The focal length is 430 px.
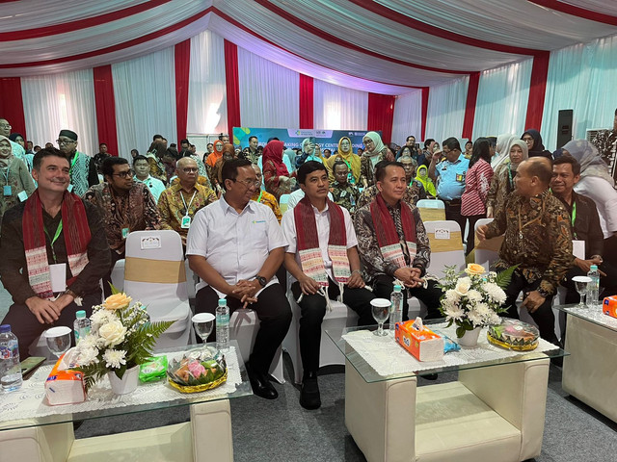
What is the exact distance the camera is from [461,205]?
4883 mm

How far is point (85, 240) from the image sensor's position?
8.41 ft

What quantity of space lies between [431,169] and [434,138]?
679cm

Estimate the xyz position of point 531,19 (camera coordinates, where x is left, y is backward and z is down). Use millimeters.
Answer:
(-3490, -6648, -3309)

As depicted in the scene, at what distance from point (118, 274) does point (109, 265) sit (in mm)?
389

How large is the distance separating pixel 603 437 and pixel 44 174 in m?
3.30

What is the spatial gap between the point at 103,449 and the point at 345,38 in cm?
990

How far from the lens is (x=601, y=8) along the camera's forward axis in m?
5.86

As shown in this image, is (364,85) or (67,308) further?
(364,85)

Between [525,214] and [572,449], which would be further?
[525,214]

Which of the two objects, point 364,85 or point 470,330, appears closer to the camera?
point 470,330

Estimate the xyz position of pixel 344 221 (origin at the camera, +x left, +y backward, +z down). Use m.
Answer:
(-0.25, -2.99, -0.06)

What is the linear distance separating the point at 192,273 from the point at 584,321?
9.08 ft

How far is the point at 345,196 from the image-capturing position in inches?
167

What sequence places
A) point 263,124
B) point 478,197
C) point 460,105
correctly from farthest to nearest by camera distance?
point 263,124, point 460,105, point 478,197

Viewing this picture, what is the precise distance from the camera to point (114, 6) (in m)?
8.08

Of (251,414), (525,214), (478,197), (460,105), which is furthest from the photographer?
(460,105)

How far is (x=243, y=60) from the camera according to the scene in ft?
45.2

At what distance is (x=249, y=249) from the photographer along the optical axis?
2.77 meters

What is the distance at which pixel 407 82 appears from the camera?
12.6 meters

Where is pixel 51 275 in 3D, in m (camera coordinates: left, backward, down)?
(1.49, -2.47, 0.26)

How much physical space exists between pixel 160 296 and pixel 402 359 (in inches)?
68.9

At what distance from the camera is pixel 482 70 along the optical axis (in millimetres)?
10539
